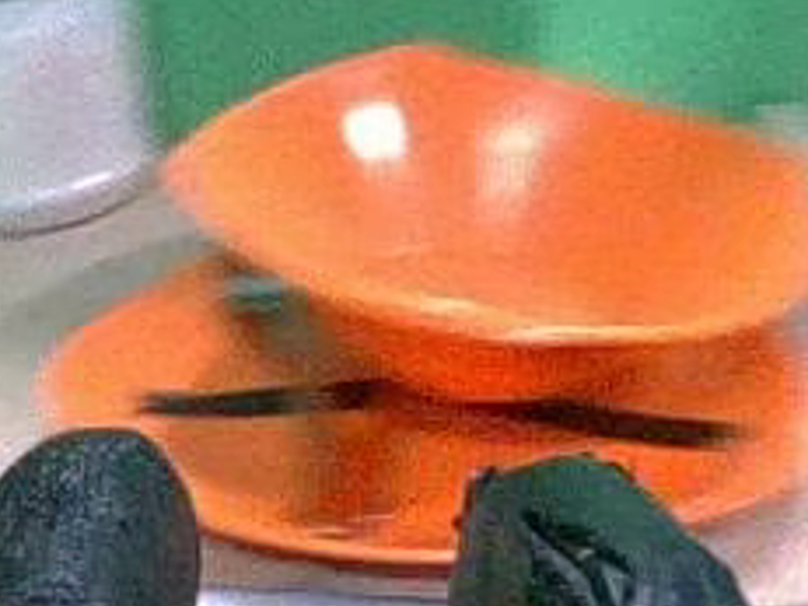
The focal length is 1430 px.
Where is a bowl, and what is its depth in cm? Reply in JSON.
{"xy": [494, 225], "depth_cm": 49.3}
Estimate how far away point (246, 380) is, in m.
0.458
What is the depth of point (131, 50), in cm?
59.8
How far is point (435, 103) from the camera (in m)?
0.506
